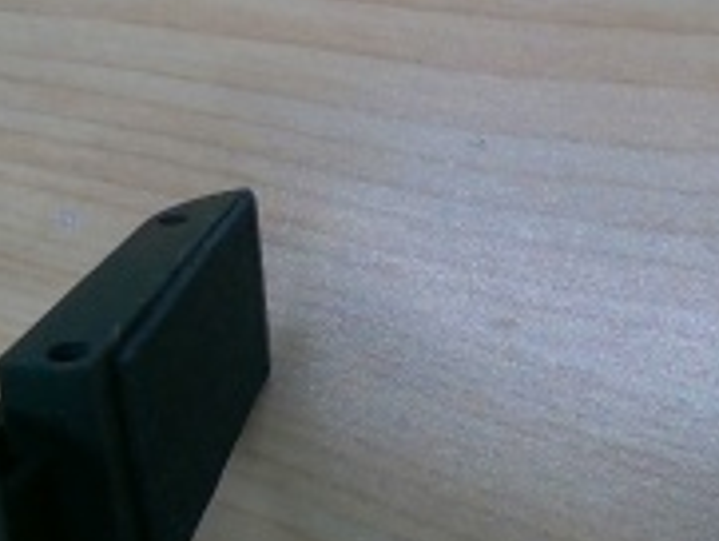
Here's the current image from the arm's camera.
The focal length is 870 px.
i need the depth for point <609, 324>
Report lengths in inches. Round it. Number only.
4
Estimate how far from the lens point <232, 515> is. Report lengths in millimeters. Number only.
99
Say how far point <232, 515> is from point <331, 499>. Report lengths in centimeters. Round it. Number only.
1
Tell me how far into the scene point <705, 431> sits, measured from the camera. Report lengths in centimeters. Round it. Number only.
9
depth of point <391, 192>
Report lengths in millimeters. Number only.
113
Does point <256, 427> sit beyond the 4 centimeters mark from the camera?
yes
